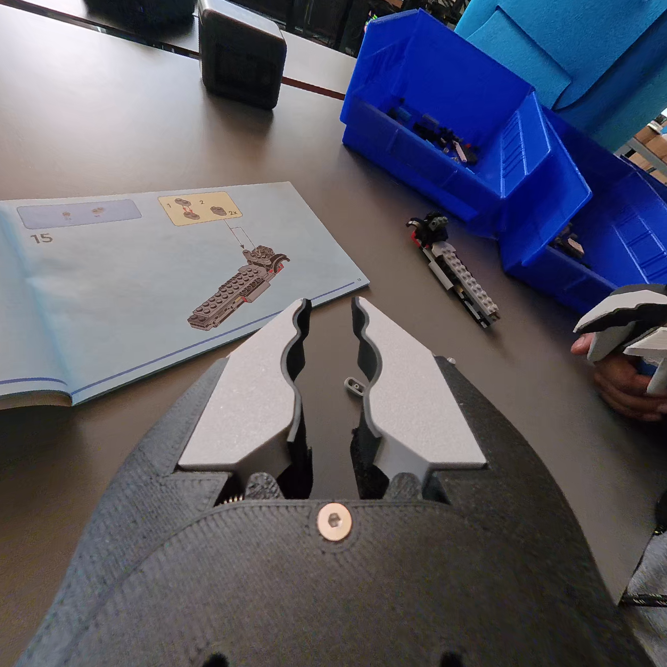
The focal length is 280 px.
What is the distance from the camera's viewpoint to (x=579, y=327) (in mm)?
209

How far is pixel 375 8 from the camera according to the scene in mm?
2438

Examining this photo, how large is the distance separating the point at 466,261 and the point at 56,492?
0.360 metres

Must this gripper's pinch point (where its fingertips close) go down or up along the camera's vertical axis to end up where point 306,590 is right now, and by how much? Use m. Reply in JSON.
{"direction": "down", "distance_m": 0.055}

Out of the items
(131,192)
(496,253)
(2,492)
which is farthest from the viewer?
(496,253)

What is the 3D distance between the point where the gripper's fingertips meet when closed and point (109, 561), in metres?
0.124

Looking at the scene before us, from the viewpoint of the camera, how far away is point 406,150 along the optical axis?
306 millimetres

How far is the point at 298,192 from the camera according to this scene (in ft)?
0.850

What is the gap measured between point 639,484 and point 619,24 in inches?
21.40

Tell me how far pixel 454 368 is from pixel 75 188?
9.55 inches

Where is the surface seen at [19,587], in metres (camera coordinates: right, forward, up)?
(-0.108, 0.096, -0.087)

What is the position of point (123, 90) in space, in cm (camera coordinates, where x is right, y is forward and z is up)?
(-17.9, 23.8, 20.7)

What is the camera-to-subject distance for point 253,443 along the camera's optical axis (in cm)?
6.8

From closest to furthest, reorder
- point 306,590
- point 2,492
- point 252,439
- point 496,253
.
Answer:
point 306,590 < point 252,439 < point 2,492 < point 496,253

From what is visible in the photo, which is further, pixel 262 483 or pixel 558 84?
pixel 558 84

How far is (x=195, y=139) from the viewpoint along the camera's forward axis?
24.3 centimetres

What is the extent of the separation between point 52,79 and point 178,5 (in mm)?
218

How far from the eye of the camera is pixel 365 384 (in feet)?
0.617

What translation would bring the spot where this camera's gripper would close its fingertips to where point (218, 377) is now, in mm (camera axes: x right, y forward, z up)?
(-36, -65, -30)

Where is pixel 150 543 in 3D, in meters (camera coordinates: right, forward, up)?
(-0.033, 0.051, -0.038)

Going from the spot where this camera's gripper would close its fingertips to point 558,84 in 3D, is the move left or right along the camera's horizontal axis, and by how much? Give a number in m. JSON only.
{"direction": "right", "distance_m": 0.333}

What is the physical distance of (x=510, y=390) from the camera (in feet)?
0.784

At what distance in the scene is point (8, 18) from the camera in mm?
226

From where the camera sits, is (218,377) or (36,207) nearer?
(218,377)

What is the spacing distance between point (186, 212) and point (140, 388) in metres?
0.129

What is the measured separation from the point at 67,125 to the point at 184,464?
0.888ft

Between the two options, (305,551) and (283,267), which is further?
(283,267)
